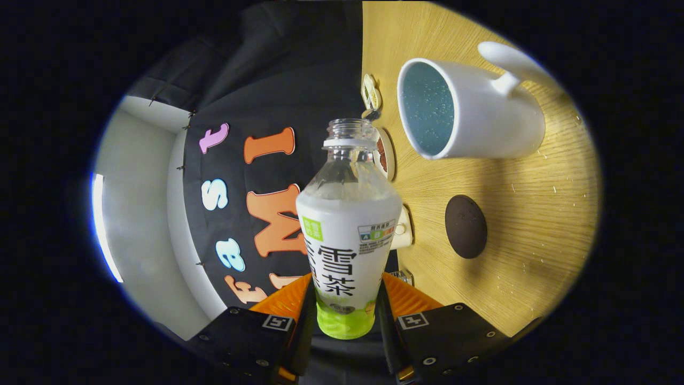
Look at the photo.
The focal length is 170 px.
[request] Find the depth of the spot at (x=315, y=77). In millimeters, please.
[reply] around 729 mm
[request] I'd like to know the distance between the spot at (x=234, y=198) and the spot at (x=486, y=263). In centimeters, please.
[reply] around 97.5 cm
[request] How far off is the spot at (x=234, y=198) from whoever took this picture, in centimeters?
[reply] around 77.0 cm
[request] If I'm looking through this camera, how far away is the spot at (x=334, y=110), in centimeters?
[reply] around 72.0 cm
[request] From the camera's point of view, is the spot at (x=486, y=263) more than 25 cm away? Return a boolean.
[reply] false
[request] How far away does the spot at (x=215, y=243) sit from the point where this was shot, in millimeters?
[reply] around 809 mm
